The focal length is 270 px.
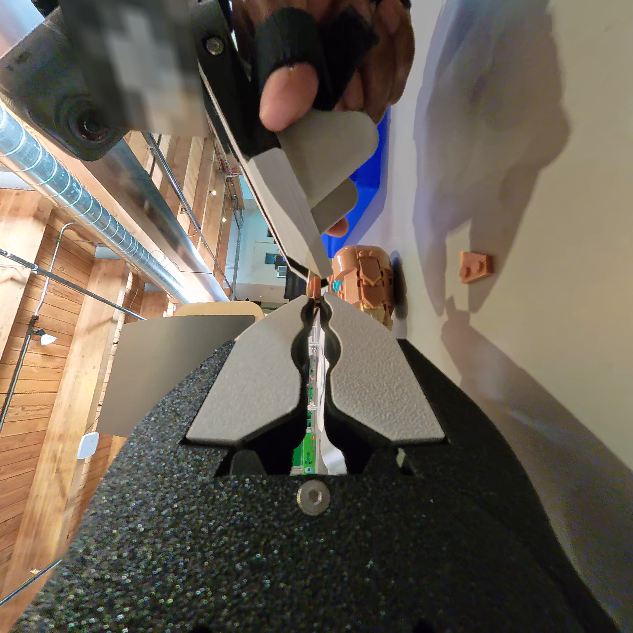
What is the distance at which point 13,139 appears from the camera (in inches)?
63.97

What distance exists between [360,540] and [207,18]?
6.24 inches

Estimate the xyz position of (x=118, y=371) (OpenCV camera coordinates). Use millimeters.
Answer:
(-524, 144, 702)

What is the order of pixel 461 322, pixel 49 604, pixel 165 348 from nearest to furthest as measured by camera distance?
1. pixel 49 604
2. pixel 461 322
3. pixel 165 348

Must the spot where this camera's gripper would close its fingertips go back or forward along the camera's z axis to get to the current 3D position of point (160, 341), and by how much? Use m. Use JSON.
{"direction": "forward", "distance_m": 0.523}

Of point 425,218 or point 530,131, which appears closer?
point 530,131

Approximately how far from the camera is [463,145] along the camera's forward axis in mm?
134

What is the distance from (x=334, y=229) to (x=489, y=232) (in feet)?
0.32

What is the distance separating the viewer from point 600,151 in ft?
0.24

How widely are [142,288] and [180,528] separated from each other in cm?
547.8

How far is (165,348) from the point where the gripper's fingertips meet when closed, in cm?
63.9

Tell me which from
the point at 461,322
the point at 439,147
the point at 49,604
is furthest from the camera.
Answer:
the point at 439,147

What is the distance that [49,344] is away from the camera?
293.3 cm

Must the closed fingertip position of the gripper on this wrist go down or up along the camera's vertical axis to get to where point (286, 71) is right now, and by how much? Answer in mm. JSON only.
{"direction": "up", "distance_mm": 80}

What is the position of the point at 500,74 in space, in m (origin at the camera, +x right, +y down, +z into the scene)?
(0.077, -0.101, 0.111)

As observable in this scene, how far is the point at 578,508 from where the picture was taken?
7.2 cm

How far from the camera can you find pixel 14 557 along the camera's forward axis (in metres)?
2.59

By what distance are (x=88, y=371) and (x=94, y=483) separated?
179.0 cm

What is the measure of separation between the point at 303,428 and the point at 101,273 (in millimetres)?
4423

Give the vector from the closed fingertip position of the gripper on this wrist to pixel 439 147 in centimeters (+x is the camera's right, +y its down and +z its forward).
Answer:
(7.4, -9.1, 1.3)

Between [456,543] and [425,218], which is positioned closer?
[456,543]

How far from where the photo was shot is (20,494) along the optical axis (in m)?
2.67

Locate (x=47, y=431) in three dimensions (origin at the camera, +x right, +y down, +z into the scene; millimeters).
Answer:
(-2954, 1264, 2914)

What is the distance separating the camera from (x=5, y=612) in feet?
8.03

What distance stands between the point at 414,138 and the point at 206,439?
22.6 cm

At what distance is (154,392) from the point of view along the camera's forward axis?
63.0 centimetres

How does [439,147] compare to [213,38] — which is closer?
[213,38]
